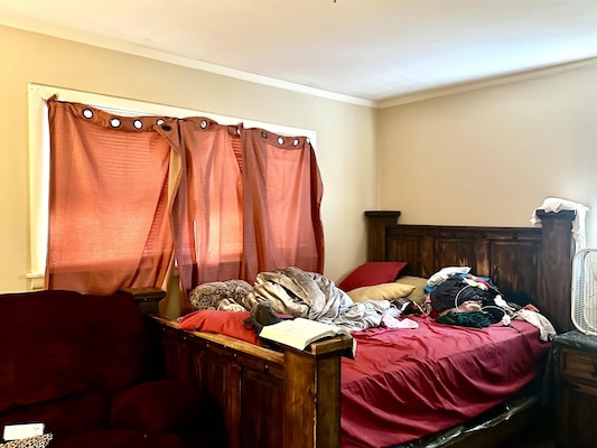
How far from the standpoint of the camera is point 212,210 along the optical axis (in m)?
3.52

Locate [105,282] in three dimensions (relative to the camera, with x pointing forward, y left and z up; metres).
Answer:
(3.06, 1.17, -0.36)

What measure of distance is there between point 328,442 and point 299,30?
2.21 m

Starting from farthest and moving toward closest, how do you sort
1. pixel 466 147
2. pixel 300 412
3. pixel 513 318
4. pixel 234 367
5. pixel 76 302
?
pixel 466 147 → pixel 513 318 → pixel 76 302 → pixel 234 367 → pixel 300 412

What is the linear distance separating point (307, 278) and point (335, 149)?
1.60m

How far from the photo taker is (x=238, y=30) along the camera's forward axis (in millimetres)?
2909

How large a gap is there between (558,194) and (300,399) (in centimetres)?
274

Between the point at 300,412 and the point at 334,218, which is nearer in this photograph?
the point at 300,412

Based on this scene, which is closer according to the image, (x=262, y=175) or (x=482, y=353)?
(x=482, y=353)

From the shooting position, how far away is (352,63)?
3495mm

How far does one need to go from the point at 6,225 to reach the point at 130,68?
1194 mm

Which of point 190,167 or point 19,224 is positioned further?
point 190,167

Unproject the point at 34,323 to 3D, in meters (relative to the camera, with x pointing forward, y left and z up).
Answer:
(2.39, 1.24, -0.47)

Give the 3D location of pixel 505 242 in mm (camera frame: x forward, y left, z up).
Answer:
(3782, -1604, -143)

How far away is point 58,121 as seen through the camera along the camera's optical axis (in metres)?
2.89

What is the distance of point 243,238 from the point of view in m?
3.64

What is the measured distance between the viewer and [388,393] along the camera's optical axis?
88.0 inches

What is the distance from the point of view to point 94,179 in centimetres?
302

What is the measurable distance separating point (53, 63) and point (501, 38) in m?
2.62

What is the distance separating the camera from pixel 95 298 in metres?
2.65

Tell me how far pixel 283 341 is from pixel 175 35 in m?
2.05

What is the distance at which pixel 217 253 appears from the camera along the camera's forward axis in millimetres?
3536

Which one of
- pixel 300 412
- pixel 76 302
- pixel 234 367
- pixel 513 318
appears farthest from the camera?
pixel 513 318
